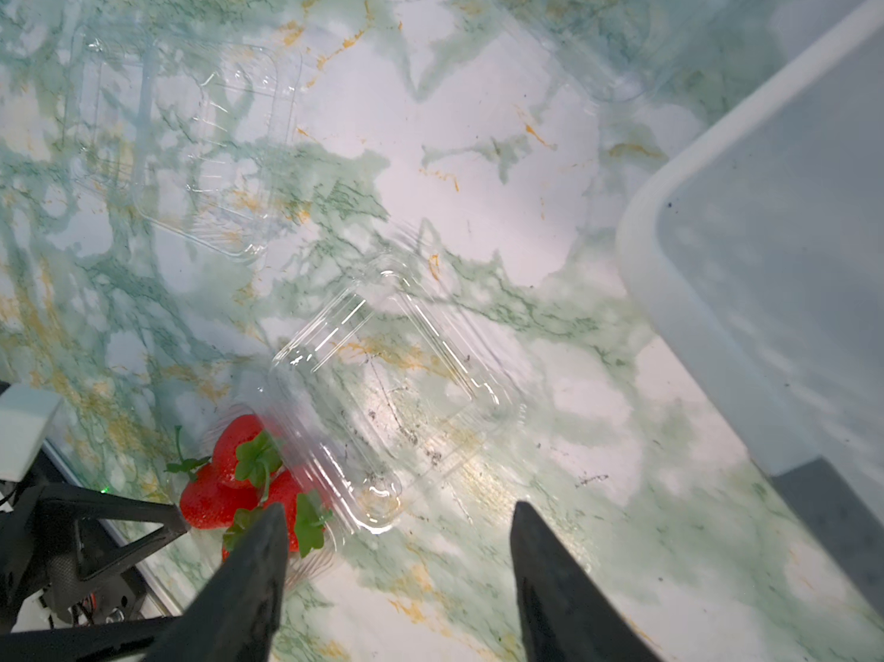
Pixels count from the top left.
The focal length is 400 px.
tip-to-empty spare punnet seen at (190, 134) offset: 5.0 in to the left, then 2.5 in up, then 8.1 in forward.
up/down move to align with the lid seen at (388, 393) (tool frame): 1.9 in down.
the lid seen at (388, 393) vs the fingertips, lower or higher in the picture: Higher.
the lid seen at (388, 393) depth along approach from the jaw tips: 4.2 in.
